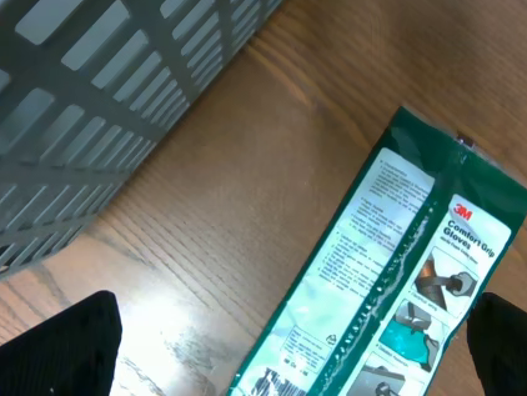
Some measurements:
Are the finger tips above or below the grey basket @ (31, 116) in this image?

In the image, the finger tips are below the grey basket @ (31, 116).

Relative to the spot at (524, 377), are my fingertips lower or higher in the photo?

In the photo, the fingertips appear higher than the spot at (524, 377).

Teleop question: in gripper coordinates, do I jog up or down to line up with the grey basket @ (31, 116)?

For pointing at the grey basket @ (31, 116), the required vertical shift in the tool frame is up.

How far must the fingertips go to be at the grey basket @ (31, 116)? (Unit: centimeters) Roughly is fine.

The straight-line distance between the gripper tips and the grey basket @ (31, 116) is 10 cm.

